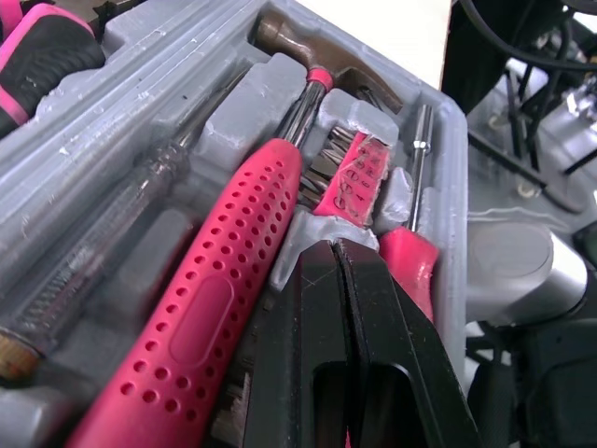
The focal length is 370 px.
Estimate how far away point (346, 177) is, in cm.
12.6
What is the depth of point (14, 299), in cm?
7.2
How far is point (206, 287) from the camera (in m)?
0.09
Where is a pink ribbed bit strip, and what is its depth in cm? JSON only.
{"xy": [355, 173], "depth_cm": 12.9}
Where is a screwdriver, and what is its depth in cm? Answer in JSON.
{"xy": [80, 262], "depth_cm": 8.2}
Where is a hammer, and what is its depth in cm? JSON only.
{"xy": [215, 299], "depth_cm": 8.6}
